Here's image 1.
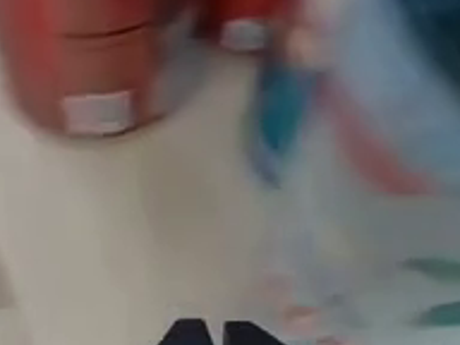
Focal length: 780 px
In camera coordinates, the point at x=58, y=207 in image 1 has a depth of 243 mm.
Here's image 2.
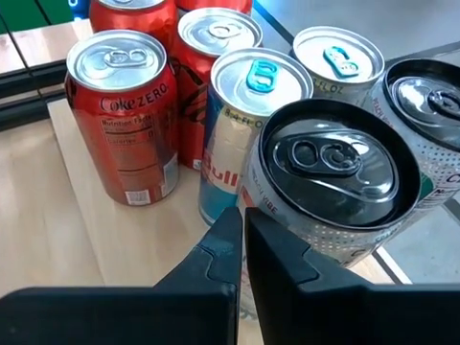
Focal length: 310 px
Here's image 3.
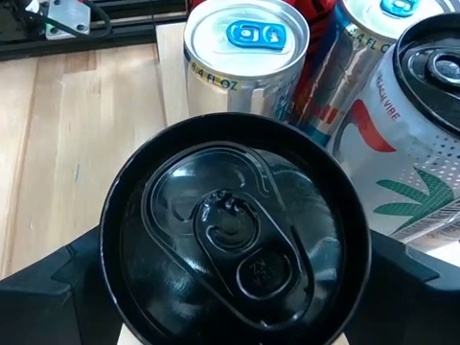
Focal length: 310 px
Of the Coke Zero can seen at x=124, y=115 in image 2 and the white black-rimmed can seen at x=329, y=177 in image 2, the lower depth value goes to the white black-rimmed can.
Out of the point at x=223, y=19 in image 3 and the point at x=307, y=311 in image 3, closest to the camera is the point at x=307, y=311 in image 3.
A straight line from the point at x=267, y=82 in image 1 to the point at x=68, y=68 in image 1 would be 56 mm long.
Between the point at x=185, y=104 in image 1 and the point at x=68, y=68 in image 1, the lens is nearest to the point at x=68, y=68 in image 1.
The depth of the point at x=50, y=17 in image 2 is 1116 mm.
